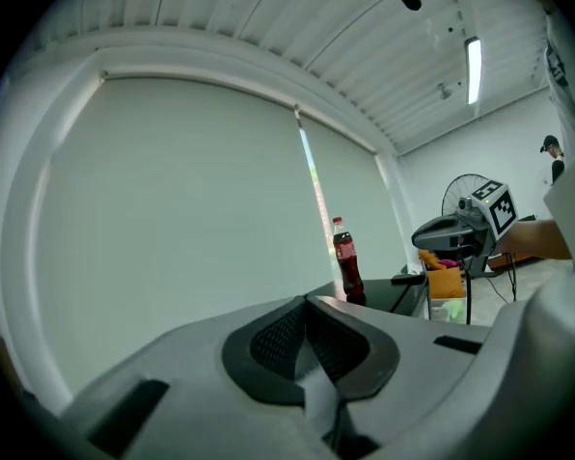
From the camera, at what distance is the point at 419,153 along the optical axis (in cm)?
209.4

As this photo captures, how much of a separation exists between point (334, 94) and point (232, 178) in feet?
5.27

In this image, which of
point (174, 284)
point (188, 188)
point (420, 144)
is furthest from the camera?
point (420, 144)

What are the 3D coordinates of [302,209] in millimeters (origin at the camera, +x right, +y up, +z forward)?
(101, 137, 977)

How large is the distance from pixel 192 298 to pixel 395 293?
2.445 feet

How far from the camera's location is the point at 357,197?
142.0 cm

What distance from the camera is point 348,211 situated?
4.151 ft

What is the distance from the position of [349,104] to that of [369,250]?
1.84 metres

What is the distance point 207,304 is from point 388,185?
2.71 meters

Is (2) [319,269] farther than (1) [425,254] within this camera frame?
No

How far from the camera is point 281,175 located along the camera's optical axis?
0.95m

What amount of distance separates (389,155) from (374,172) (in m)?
0.67

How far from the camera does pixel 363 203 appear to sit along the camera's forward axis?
1455 mm

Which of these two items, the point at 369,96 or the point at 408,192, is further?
the point at 408,192

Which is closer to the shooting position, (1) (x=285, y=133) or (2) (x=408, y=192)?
(1) (x=285, y=133)

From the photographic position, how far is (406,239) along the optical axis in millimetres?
1875

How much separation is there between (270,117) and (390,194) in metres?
2.12

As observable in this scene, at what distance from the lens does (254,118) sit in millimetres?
932

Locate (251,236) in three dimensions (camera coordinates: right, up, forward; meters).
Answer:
(-0.188, -0.036, 0.752)

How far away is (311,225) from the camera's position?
3.238 feet

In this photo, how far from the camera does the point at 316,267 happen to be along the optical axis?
36.67 inches

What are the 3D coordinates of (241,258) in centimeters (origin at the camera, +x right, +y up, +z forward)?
(-22.5, -14.2, 70.2)

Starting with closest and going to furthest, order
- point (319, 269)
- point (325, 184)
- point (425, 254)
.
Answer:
1. point (319, 269)
2. point (325, 184)
3. point (425, 254)
